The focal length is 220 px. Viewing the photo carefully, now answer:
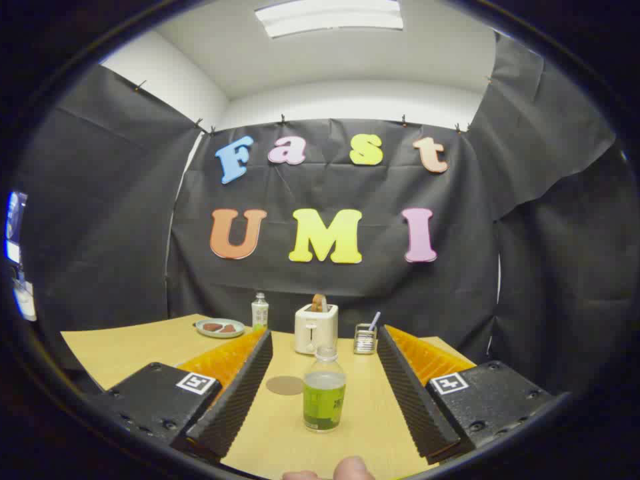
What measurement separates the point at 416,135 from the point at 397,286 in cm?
101.8

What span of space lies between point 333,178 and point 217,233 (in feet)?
2.311

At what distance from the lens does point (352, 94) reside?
4.501ft

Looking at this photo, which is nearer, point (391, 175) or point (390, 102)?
point (391, 175)

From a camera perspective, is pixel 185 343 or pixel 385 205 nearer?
pixel 185 343

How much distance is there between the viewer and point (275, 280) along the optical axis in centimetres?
97.3

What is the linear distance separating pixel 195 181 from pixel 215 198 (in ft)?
0.839

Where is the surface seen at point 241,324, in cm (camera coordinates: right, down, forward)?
(-33.8, 40.9, 80.7)

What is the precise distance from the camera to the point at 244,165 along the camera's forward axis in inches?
46.90

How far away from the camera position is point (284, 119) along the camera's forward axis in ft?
4.230

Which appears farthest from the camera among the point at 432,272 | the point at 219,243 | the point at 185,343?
the point at 219,243

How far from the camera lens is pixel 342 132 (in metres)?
1.149

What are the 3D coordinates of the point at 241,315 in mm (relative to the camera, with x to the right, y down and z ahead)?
(-389, 416, 939)

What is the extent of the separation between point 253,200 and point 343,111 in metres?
0.995

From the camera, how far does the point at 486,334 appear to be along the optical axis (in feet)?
2.241

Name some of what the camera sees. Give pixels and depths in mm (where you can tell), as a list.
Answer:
- coaster [285,385]: 397 mm
- plate [219,327]: 736 mm
- toaster [315,329]: 604 mm
- bottle [325,390]: 224 mm
- small glass [366,339]
- table [121,350]

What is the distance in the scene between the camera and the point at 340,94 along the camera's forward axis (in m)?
1.397

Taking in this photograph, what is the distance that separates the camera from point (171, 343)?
507 millimetres
